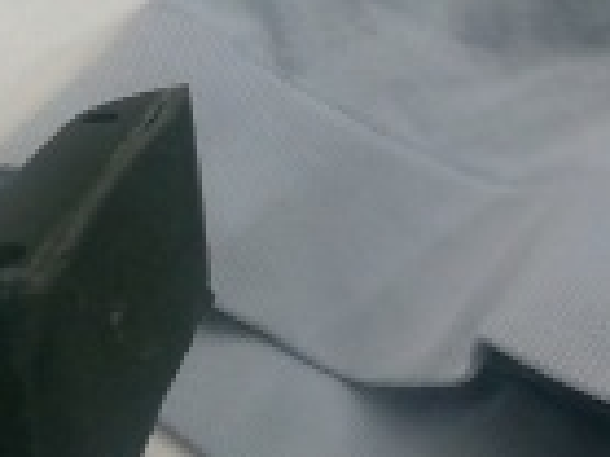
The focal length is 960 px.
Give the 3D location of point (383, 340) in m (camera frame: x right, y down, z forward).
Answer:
(0.017, 0.024, 0.203)

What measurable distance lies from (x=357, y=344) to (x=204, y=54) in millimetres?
75

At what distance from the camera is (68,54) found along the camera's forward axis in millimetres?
250

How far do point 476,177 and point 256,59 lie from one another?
5.8cm

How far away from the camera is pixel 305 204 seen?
0.710 ft

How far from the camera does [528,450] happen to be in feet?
0.623

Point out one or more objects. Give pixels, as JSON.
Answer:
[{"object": "garment", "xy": [590, 155]}]

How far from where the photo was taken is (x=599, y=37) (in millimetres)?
231

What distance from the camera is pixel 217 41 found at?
226mm

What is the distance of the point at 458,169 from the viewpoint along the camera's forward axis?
0.718 ft

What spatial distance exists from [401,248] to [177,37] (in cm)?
7.0

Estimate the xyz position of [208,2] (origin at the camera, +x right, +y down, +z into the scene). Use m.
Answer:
(-0.021, -0.053, 0.229)

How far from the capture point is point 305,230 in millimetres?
216

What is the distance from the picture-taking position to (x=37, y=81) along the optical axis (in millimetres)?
243
